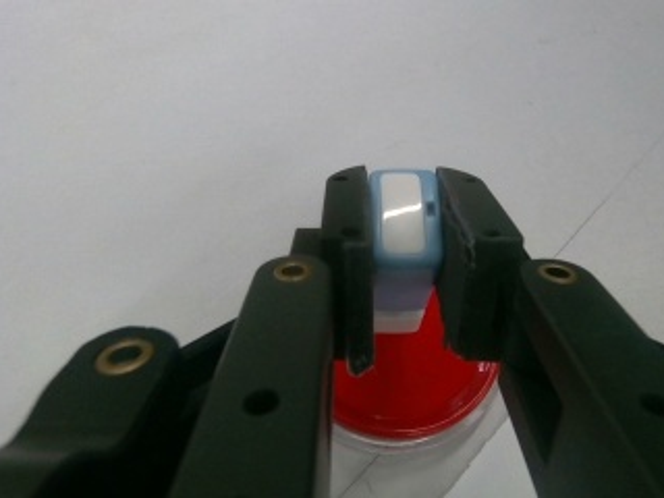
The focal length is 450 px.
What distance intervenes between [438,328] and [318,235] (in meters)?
0.074

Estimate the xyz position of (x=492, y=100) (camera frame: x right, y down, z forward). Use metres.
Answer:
(0.083, -0.076, 0.225)

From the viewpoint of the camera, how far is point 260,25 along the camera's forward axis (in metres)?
0.245

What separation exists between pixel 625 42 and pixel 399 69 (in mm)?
146

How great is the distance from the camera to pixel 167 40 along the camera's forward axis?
0.776 feet

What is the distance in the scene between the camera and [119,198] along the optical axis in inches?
7.44

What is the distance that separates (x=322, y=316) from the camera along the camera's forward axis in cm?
6.9

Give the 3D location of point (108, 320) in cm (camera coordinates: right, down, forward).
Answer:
(-7.8, 2.5, 16.4)

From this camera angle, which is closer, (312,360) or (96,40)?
(312,360)

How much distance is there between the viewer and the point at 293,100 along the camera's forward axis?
0.219 metres

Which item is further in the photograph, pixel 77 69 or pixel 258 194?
pixel 77 69

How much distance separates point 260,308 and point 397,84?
0.188 m

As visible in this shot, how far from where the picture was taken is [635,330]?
0.201 feet

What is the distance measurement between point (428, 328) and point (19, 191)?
16.9 centimetres

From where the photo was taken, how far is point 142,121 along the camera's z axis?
8.25 inches

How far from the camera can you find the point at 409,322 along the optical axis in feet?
0.403

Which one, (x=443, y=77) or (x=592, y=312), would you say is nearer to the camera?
(x=592, y=312)
